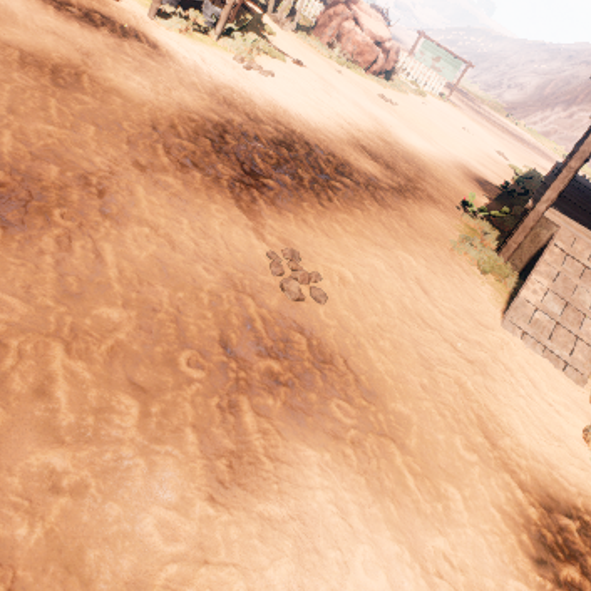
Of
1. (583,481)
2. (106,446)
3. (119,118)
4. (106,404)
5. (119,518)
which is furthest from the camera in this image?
(119,118)

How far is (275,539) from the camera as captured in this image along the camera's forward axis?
2566 millimetres

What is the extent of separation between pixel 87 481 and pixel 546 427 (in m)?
3.74

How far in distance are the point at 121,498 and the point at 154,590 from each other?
1.31 ft

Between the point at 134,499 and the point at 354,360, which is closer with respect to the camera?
the point at 134,499

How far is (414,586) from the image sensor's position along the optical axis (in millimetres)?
2699

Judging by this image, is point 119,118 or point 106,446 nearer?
point 106,446

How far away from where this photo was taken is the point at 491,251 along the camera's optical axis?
7.44 meters

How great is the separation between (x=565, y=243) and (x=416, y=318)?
134 inches

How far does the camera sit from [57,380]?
269cm

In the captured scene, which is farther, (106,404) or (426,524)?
(426,524)

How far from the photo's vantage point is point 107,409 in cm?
271

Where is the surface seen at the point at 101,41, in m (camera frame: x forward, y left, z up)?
(7.01, 2.51, 3.35)

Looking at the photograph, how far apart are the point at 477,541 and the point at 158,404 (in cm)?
196

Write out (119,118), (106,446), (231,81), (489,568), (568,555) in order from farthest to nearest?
(231,81) > (119,118) > (568,555) > (489,568) > (106,446)

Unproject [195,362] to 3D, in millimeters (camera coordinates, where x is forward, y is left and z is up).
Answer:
(3214, 558, -365)

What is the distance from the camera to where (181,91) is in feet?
22.8

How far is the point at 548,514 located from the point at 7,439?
10.7 ft

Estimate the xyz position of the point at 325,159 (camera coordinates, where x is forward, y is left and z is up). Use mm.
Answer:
(7725, -465, 2021)

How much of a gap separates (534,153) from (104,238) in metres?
31.4

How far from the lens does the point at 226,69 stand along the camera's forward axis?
29.9 feet

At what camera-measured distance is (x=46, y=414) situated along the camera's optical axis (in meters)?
2.55

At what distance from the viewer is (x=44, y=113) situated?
471 cm
